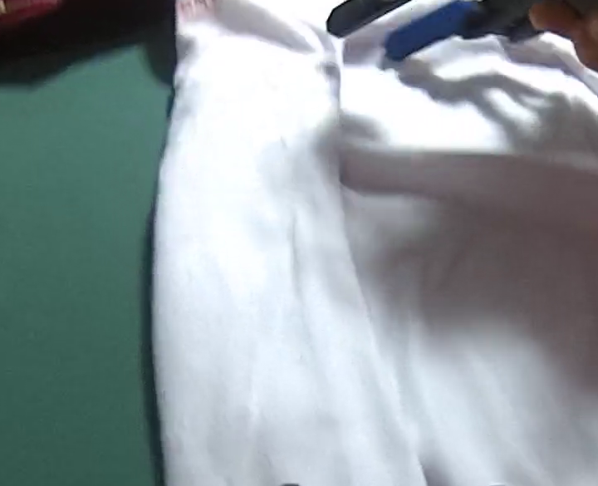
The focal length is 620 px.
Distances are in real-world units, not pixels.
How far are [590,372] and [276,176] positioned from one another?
150 millimetres

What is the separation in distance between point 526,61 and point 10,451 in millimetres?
323

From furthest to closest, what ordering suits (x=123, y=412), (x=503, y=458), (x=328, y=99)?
(x=328, y=99) > (x=123, y=412) > (x=503, y=458)

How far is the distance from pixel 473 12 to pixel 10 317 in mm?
253

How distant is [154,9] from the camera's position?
0.396 m

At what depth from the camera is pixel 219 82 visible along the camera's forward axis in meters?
0.310

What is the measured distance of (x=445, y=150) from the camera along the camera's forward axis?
268 mm

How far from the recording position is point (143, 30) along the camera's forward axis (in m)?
0.404

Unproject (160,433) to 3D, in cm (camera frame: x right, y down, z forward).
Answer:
(-4.9, 6.4, 20.4)

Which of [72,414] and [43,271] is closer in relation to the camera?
[72,414]

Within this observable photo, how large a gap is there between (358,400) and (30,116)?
0.273 meters

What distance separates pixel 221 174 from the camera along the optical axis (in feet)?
0.874

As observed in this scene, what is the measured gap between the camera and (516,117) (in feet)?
0.974

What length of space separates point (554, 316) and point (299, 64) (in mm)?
188

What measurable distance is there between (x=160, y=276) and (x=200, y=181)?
5.1 centimetres

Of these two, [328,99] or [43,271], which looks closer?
[43,271]

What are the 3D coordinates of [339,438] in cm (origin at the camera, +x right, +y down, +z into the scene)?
(1.2, 6.1, 18.8)

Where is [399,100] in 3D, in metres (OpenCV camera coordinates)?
(0.050, -0.074, 0.310)

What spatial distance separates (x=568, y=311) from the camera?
0.215 m

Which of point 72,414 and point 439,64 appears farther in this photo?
point 439,64

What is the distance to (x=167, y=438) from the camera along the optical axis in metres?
0.189

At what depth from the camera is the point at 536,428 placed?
0.185 m

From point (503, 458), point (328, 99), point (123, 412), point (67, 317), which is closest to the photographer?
point (503, 458)
